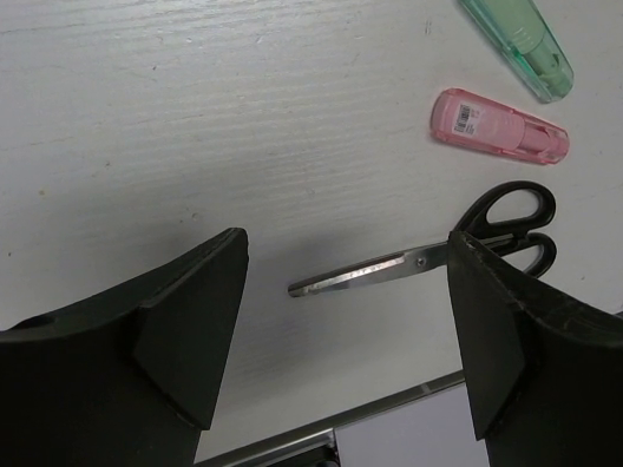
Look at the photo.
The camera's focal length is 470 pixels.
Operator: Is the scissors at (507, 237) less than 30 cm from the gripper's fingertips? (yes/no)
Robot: yes
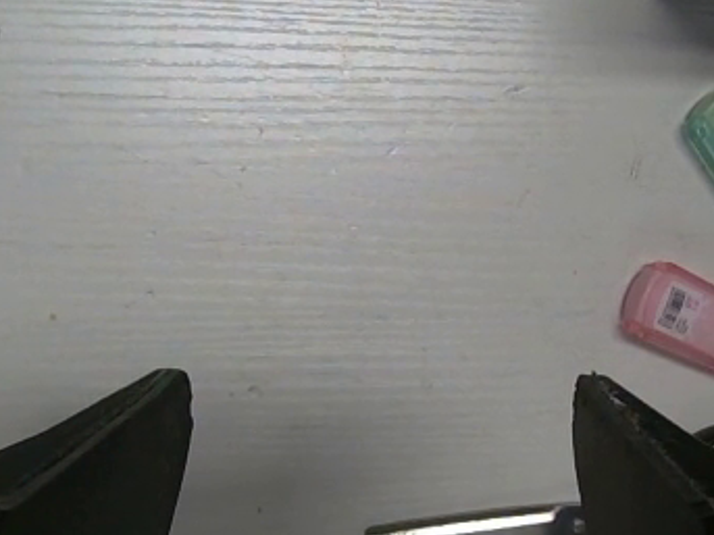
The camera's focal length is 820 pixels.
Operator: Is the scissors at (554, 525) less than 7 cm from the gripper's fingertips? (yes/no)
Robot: no
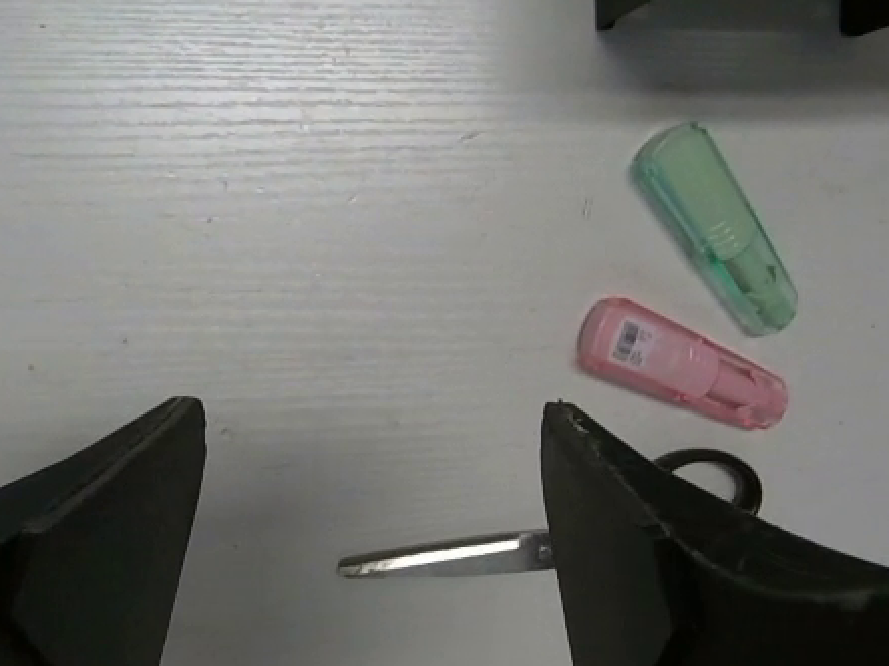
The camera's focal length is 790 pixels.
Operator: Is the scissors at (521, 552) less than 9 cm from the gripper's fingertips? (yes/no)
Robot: no
